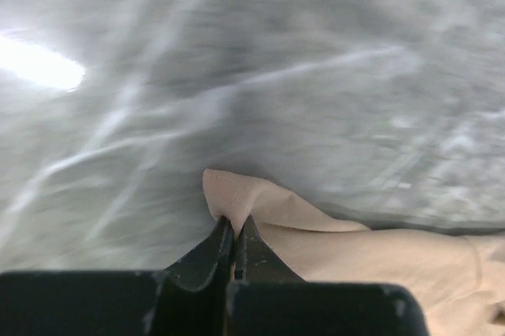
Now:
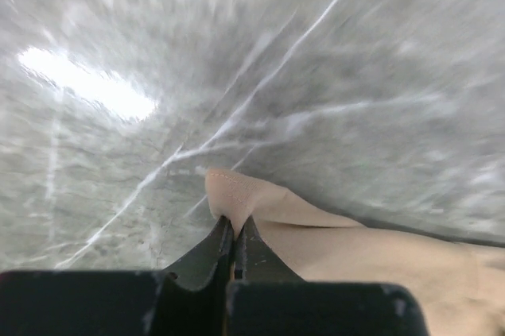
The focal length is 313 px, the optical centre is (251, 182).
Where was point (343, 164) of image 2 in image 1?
[287, 148]
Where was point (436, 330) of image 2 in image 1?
hidden
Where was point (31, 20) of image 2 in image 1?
out of view
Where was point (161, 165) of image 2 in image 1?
[40, 180]
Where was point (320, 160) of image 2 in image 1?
[258, 146]
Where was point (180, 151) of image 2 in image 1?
[61, 158]
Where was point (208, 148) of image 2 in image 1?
[101, 149]
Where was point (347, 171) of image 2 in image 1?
[294, 155]
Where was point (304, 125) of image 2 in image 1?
[227, 103]
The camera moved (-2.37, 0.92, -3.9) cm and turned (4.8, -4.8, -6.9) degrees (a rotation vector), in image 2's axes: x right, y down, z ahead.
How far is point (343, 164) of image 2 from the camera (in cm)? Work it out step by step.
Match in image 1: (287, 148)
Lens distortion: small
Without the rotation = (287, 148) rotated by (-4.8, 4.8, 6.9) degrees = (316, 180)
Parallax in x = 316 - 343 = -27 px
Pixels from centre = 316 - 251 = 65 px
Depth = (focal length × move right - pixels from centre × move ahead) / parallax = (313 × (-2.37) - 65 × (-3.9)) / (-27) = (-741.81 - (-253.5)) / (-27) = -488.31 / (-27) = 18.1 cm
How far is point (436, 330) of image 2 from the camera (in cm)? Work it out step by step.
Match in image 1: hidden, so can't triangulate
Depth by eye ≈ 24.0 cm
